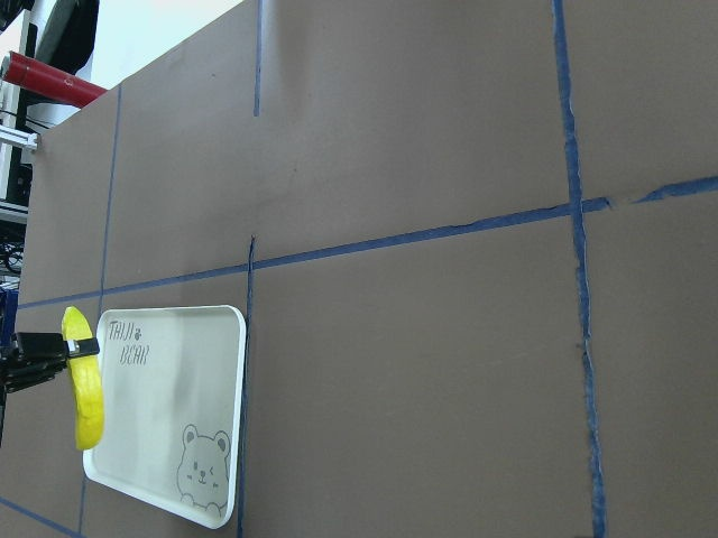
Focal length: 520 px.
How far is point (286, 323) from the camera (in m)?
0.60
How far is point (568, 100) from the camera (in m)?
0.43
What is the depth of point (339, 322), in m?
0.55
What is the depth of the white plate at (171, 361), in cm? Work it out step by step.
Physical size ~ 27.0 cm
Edges: (156, 506), (172, 308)
Size in the image = sqrt((172 - 156)**2 + (506 - 308)**2) = 199 px
Depth = focal length * physical size / size in the image = 520 * 27.0 / 199 = 70.6 cm
